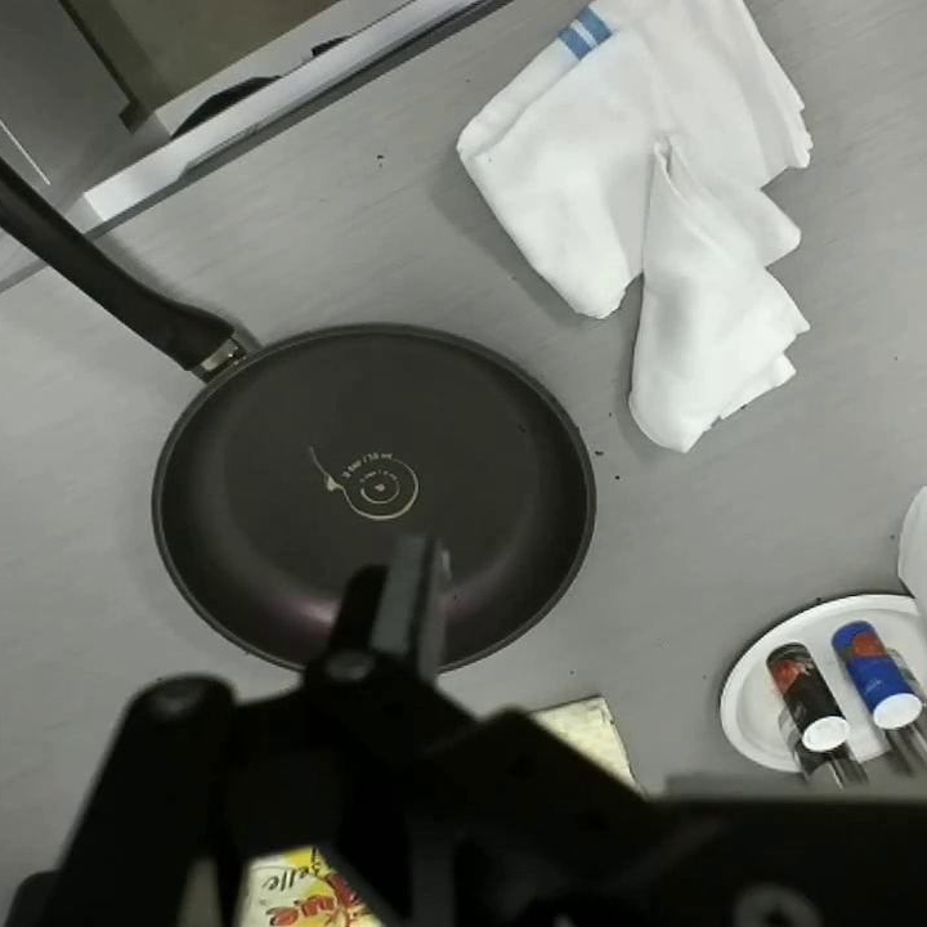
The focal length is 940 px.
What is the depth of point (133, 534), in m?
0.734
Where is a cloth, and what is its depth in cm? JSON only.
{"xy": [627, 146], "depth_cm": 59.3}
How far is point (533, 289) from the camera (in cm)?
65.3
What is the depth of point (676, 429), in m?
0.680
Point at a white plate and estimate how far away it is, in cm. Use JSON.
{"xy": [753, 710], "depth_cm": 87.7}
